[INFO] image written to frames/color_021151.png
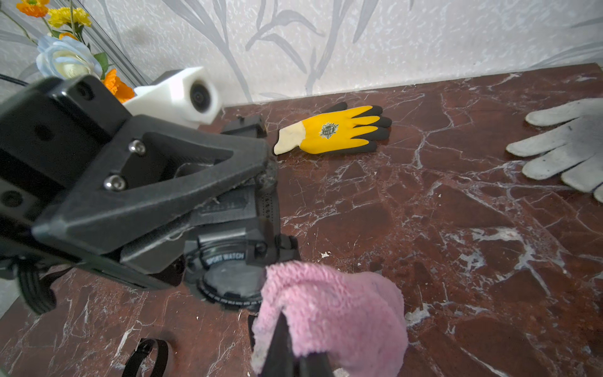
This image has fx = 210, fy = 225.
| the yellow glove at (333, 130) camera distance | 439mm. |
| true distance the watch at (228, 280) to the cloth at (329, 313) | 45mm. |
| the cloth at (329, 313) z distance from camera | 73mm. |
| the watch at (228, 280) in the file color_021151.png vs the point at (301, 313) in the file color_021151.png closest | The point at (301, 313) in the file color_021151.png. |
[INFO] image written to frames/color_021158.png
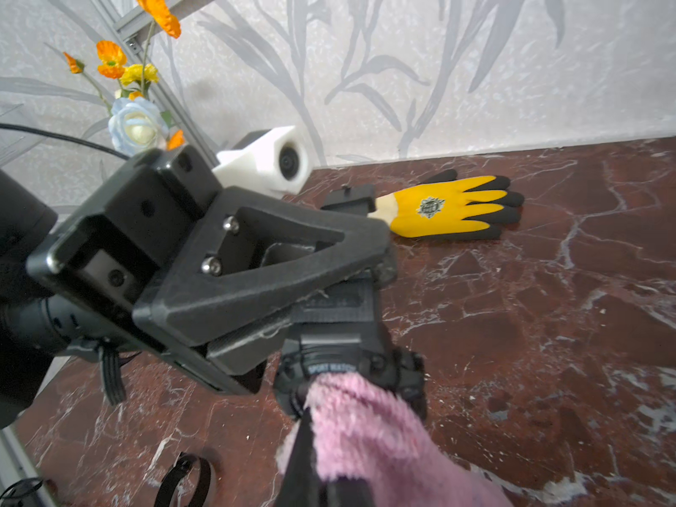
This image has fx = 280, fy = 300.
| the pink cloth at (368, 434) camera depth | 71mm. |
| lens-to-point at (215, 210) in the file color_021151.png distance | 90mm. |
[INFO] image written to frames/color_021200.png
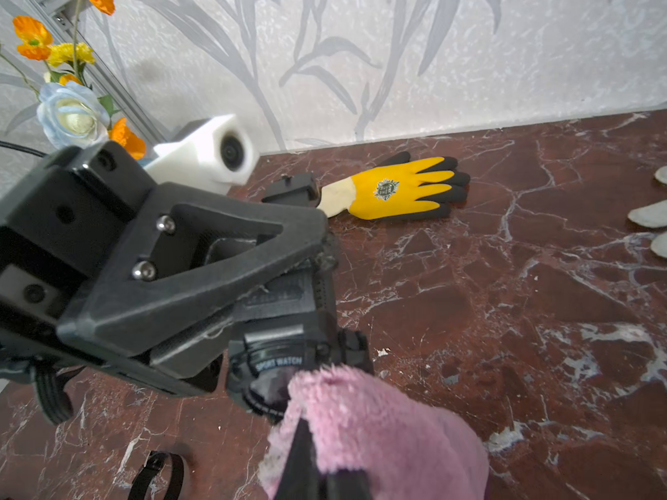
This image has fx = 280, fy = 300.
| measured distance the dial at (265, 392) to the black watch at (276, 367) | 12mm. |
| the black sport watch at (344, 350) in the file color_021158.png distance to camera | 91mm. |
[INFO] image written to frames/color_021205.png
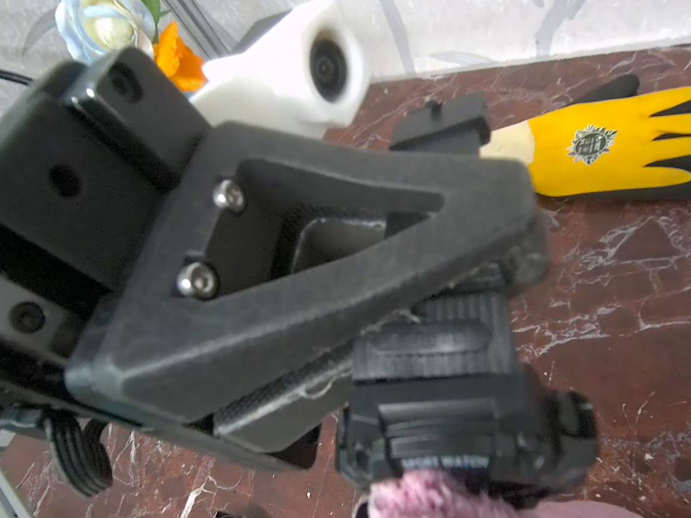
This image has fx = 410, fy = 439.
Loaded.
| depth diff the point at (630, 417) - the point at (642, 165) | -75mm. |
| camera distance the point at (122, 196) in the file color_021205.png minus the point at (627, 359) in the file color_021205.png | -189mm. |
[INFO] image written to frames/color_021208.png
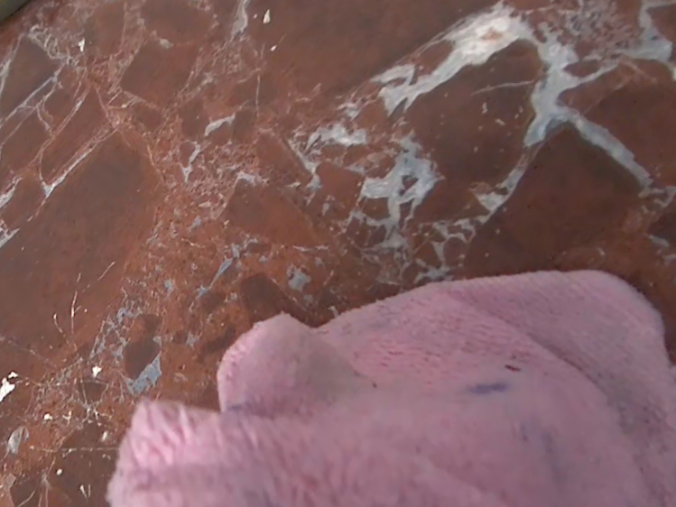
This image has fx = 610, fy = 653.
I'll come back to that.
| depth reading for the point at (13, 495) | 237mm. |
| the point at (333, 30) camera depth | 254mm. |
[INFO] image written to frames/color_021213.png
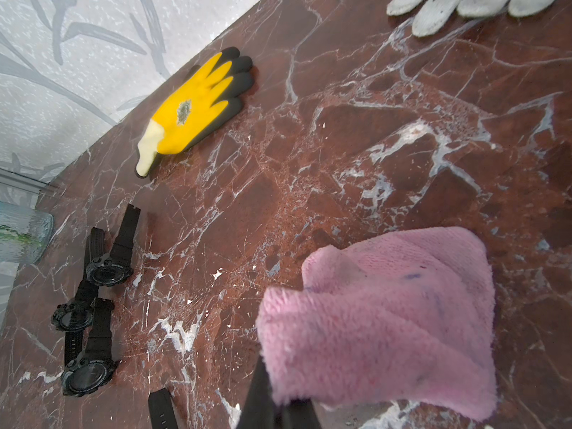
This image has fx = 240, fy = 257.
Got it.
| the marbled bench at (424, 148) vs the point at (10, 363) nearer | The marbled bench at (424, 148). |
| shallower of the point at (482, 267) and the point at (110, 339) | The point at (482, 267). |
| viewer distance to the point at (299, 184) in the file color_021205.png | 99mm. |
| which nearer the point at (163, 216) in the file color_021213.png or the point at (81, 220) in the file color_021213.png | The point at (163, 216) in the file color_021213.png. |
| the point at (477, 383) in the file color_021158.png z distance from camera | 308mm. |
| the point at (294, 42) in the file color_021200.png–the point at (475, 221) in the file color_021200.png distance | 437mm. |
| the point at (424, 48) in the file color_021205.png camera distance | 618mm. |
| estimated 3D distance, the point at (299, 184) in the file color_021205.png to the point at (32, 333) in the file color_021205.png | 60mm. |
